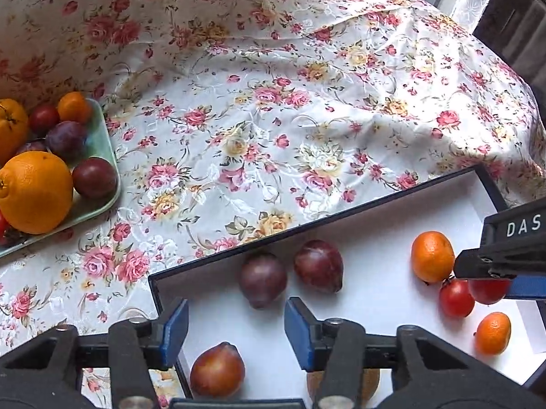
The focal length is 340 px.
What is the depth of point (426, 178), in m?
0.31
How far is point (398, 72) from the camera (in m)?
0.34
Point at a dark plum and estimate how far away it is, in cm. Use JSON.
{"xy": [263, 279], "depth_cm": 22.7}
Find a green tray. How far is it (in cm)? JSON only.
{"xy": [99, 143], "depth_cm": 30.5}
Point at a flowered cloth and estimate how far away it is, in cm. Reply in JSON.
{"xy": [234, 110], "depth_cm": 32.7}
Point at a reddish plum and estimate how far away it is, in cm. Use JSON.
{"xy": [217, 370], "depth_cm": 20.1}
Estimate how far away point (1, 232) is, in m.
0.24
